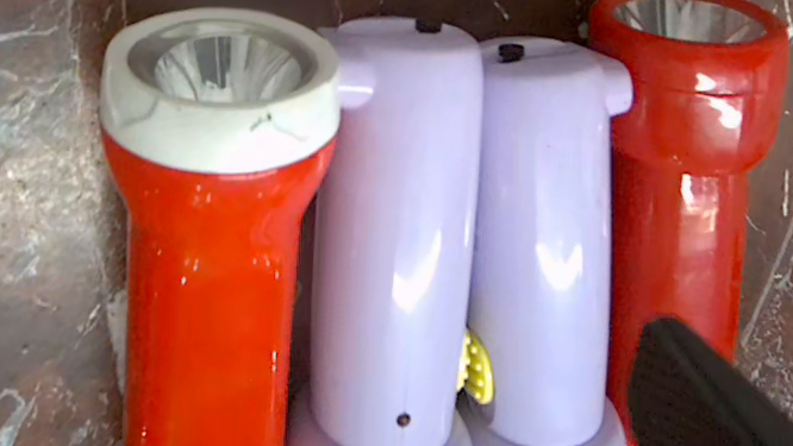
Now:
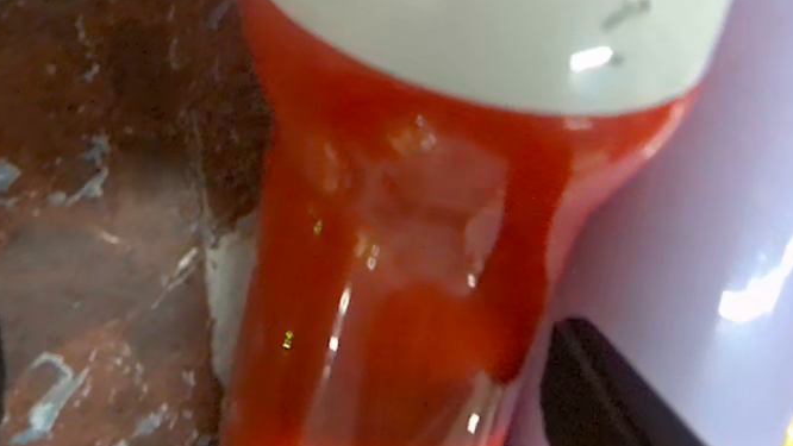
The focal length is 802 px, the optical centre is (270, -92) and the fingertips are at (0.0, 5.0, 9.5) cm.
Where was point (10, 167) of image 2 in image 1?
out of view
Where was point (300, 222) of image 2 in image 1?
[144, 260]
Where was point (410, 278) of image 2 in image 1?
[203, 285]
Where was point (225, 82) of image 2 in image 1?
[107, 191]
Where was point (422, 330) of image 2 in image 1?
[216, 317]
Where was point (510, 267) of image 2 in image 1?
[254, 268]
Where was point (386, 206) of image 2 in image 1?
[183, 242]
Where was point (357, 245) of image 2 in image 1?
[174, 271]
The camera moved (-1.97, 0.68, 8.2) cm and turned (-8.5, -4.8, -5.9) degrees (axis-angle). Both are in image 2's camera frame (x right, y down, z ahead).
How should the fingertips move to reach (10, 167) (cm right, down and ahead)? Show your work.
Match in image 1: out of view, so can't triangulate
Estimated depth ≈ 10.8 cm
Right of the camera ≈ -3.5 cm
Down from the camera ≈ 3.3 cm
From the fingertips = (right, down, depth) − fingertips = (-3.5, 3.3, 10.8) − (0.0, 5.0, 9.5) = (-3.5, -1.7, 1.3) cm
Between the fingers? no
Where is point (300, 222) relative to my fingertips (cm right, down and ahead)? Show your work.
Match in image 1: (144, 260)
Lens distortion: small
Corrected for the turn = (144, 260) rotated by (8.5, 4.8, 5.9) degrees = (189, 113)
Parallax in x = 189 − 300 = -111 px
Pixels from centre = 189 − 270 = -81 px
Depth = (focal length × move right − pixels from centre × move ahead) ÷ parallax = (802 × (-1.97) − (-81) × 8.2) ÷ (-111) = (-1579.94 − (-664.2)) ÷ (-111) = -915.74 ÷ (-111) = 8.2 cm
Right of the camera ≈ 0.3 cm
Down from the camera ≈ 3.0 cm
From the fingertips = (right, down, depth) − fingertips = (0.3, 3.0, 8.2) − (0.0, 5.0, 9.5) = (0.3, -2.0, -1.3) cm
Between the fingers? no
